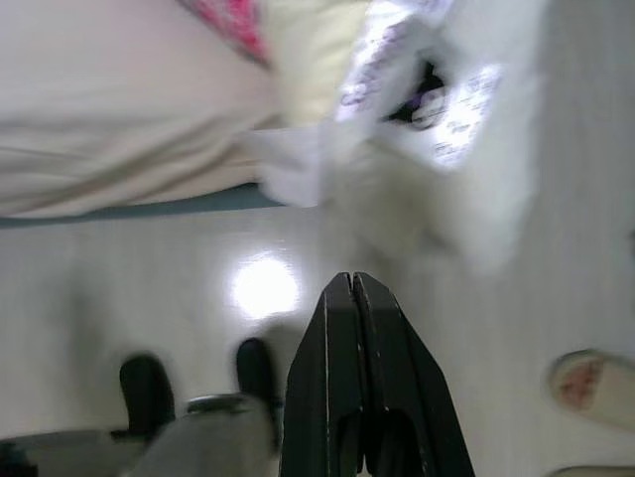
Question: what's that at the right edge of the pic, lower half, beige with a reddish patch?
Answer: a slipper or shoe

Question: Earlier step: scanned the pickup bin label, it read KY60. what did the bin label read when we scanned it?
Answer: The bin label read KY60.

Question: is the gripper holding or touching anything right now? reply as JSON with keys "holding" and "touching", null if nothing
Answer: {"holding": null, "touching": null}

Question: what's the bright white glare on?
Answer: the floor

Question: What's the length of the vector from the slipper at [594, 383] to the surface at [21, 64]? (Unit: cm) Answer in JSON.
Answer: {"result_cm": 82.1}

